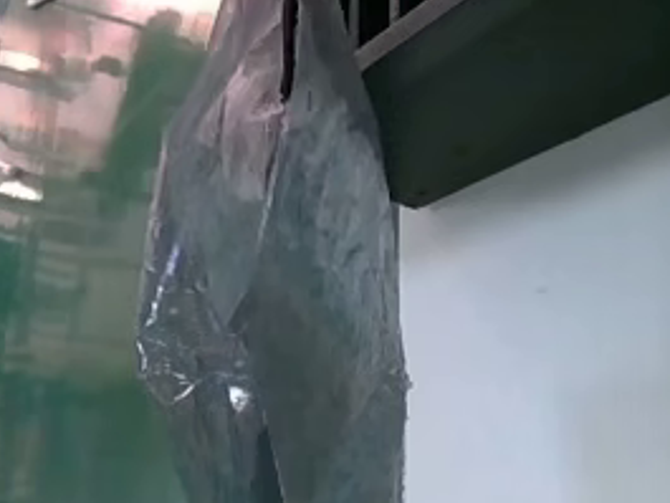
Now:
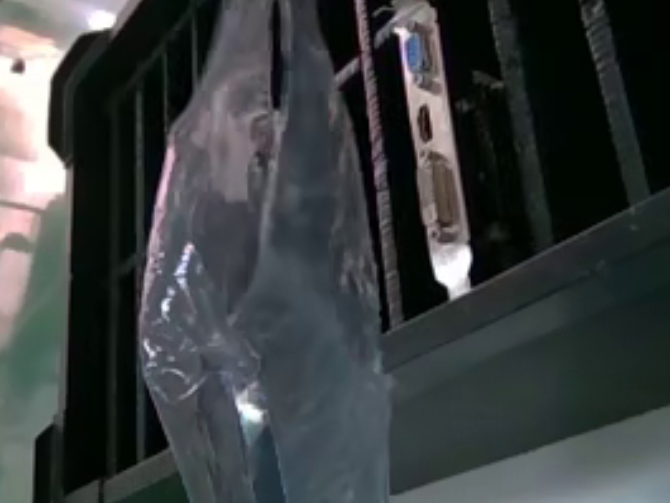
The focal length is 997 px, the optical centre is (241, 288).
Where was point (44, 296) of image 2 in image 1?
[139, 108]
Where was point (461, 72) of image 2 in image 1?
out of view
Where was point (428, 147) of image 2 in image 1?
out of view
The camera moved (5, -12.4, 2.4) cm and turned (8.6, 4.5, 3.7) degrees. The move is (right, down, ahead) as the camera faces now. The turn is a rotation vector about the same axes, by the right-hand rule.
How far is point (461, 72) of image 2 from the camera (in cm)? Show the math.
Match in image 1: out of view, so can't triangulate
Estimated depth ≈ 36.7 cm
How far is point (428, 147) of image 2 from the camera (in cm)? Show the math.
Match in image 1: out of view, so can't triangulate
Estimated depth ≈ 35.0 cm
